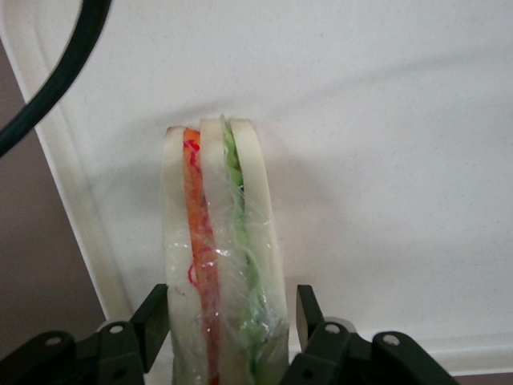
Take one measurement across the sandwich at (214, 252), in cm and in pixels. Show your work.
Real size ≈ 4.7 cm
Edges: (164, 256), (278, 248)
Size in pixels = √((278 − 164)² + (256 − 248)²) = 114 px
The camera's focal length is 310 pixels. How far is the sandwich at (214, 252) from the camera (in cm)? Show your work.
Distance from the camera = focal length × real size / size in pixels = 310 × 4.7 / 114 = 12.8 cm
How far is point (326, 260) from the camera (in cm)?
18.8
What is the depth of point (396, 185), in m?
0.172
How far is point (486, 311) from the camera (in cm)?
19.0
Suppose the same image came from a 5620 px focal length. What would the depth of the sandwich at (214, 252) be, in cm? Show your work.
Distance from the camera = focal length × real size / size in pixels = 5620 × 4.7 / 114 = 231.7 cm
